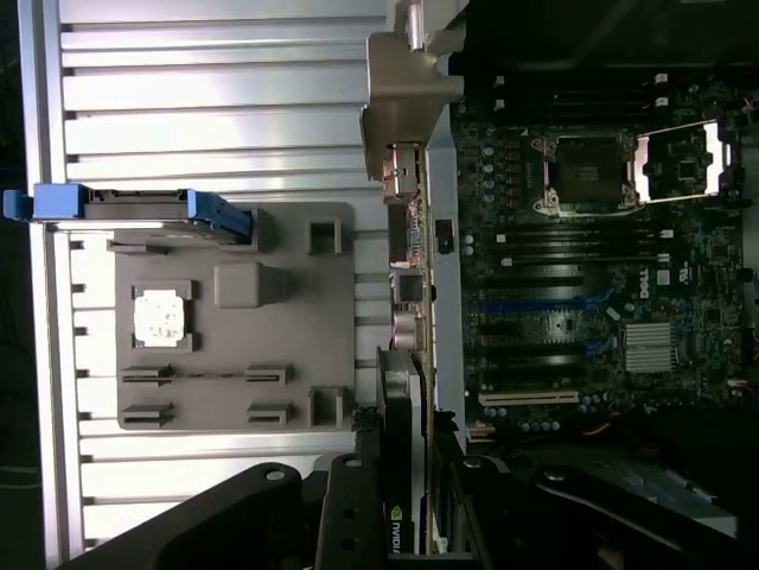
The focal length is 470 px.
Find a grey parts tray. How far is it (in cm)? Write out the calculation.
Position in the image: (235, 335)
Opposite edges: (116, 319), (353, 315)
Size in pixels = sqrt((353 - 116)^2 + (319 - 315)^2) = 237 px
Real size ≈ 21.7 cm
Depth = focal length * real size / size in pixels = 470 * 21.7 / 237 = 43.0 cm
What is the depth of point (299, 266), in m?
0.429
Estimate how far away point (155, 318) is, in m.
0.410
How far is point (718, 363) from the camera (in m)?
0.424
